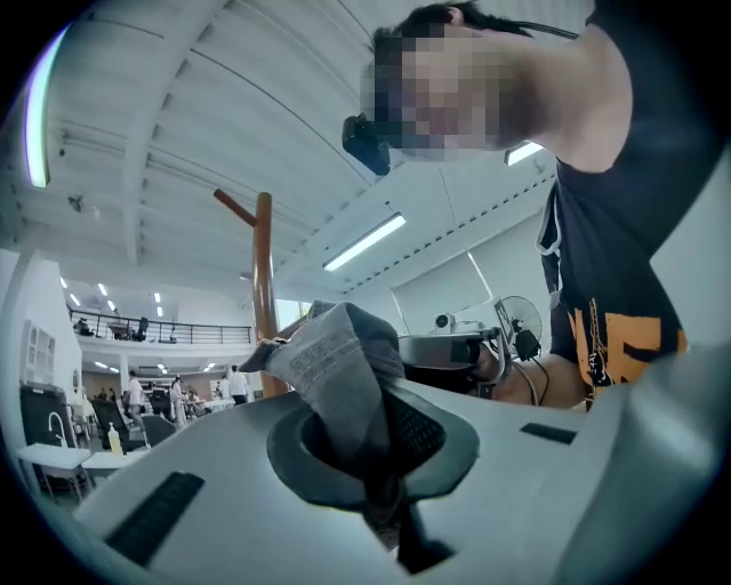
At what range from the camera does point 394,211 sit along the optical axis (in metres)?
2.247

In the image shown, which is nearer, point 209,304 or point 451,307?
point 451,307

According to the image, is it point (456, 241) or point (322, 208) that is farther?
point (456, 241)

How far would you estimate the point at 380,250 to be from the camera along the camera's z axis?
10.133 feet

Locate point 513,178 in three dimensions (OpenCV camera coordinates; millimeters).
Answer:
(2419, -1874, 2048)

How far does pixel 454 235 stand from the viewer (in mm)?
3189

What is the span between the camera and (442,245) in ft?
10.832

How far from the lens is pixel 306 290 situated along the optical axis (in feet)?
11.031

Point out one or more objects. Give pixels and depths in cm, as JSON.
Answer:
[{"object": "coat rack", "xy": [265, 291], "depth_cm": 24.8}]

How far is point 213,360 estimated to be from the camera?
388.2 centimetres

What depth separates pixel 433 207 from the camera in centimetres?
235.6

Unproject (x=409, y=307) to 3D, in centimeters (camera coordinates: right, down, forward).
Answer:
(91.2, 35.9, 368.6)

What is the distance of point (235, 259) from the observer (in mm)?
2070

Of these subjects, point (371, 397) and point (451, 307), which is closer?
point (371, 397)

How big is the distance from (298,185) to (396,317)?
3073mm

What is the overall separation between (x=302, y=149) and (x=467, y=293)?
11.389 feet

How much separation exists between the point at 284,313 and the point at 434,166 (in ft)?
16.117

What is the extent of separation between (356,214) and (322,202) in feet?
1.547
